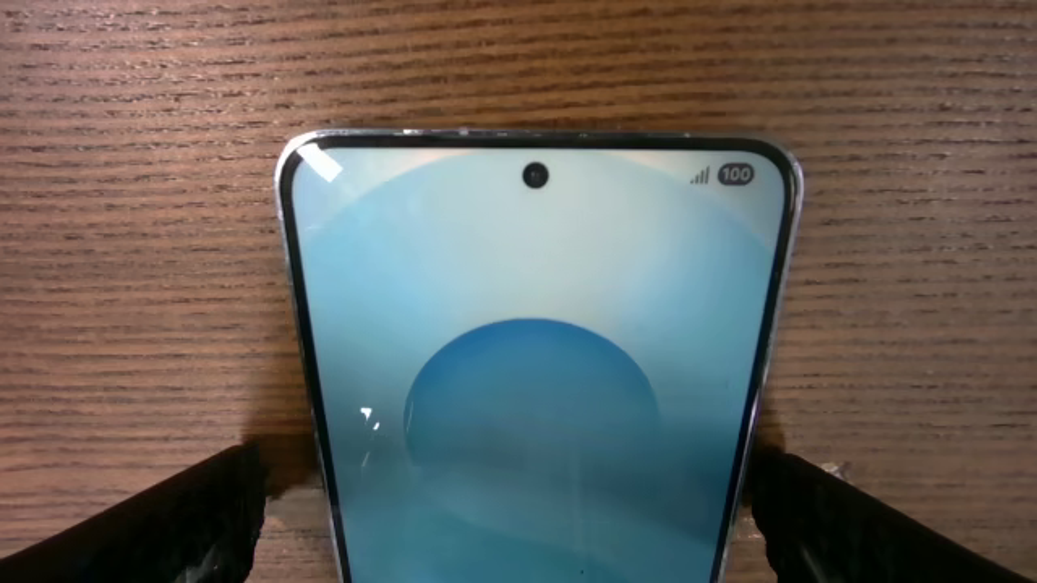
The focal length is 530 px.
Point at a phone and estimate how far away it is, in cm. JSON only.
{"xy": [538, 272], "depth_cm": 8.0}
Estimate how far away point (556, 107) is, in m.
0.075
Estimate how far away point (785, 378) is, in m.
0.091
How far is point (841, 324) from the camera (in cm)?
8.7
